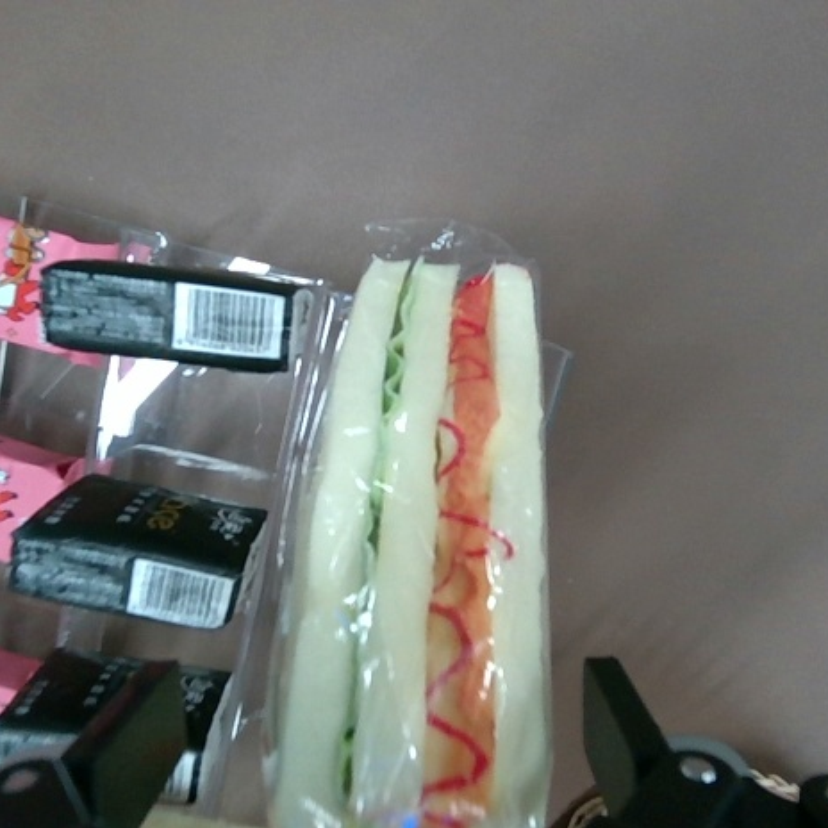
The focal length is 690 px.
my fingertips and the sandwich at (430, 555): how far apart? 2.9 cm.
